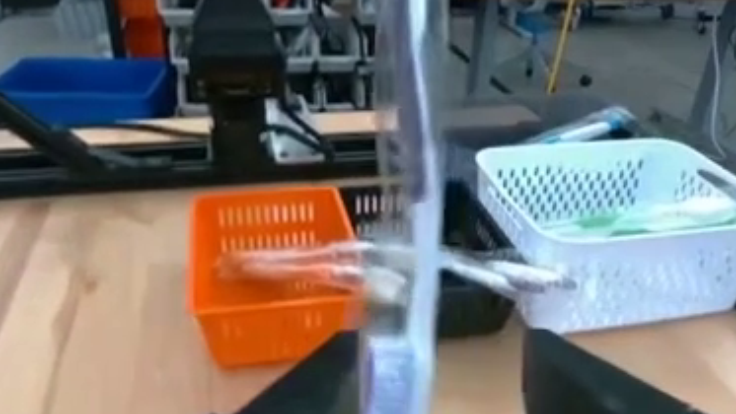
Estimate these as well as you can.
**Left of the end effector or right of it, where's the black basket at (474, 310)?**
Right.

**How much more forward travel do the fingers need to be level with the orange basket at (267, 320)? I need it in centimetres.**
25.0 cm.

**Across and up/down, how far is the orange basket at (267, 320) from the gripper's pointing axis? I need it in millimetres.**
78 mm left / 122 mm down.

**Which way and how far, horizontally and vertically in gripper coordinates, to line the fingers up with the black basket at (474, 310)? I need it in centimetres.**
5.3 cm right / 13.3 cm down.

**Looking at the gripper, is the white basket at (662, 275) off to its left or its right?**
Right.

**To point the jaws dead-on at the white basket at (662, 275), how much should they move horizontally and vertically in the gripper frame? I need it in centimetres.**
18.3 cm right / 11.5 cm down.

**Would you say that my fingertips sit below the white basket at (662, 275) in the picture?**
Yep.

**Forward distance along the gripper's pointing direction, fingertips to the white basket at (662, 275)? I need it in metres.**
0.304 m.

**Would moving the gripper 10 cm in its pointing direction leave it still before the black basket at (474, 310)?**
Yep.

